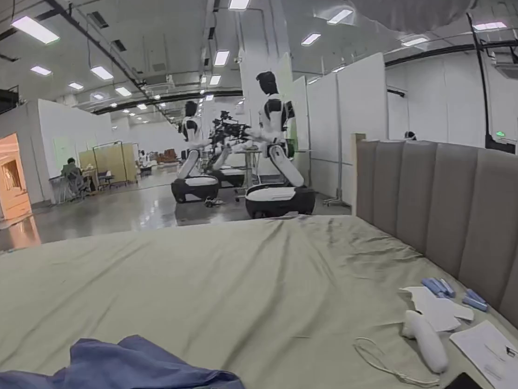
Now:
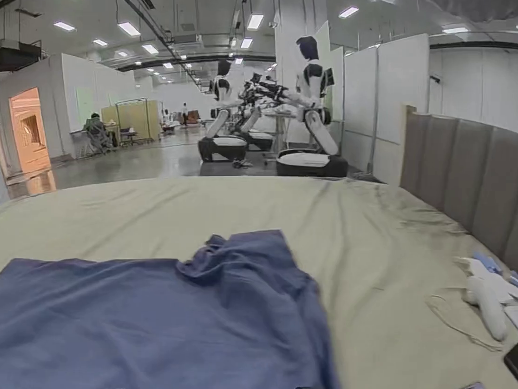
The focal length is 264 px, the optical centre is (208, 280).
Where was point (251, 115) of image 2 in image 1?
[221, 152]
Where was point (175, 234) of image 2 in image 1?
[125, 294]
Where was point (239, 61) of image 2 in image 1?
[210, 97]
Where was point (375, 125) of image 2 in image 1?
[340, 150]
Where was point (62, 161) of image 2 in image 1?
[42, 207]
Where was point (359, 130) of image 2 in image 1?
[326, 157]
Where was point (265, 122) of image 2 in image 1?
[235, 158]
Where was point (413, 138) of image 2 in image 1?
[363, 166]
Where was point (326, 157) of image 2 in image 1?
[292, 190]
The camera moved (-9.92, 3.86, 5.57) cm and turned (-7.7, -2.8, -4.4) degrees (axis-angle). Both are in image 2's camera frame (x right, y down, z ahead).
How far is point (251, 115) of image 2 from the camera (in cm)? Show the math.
Same point in image 1: (221, 152)
Lens distortion: too large to triangulate
Estimated depth ≈ 435.2 cm
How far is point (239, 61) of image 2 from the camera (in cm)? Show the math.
Same point in image 1: (210, 97)
Lens distortion: too large to triangulate
Estimated depth ≈ 592.4 cm
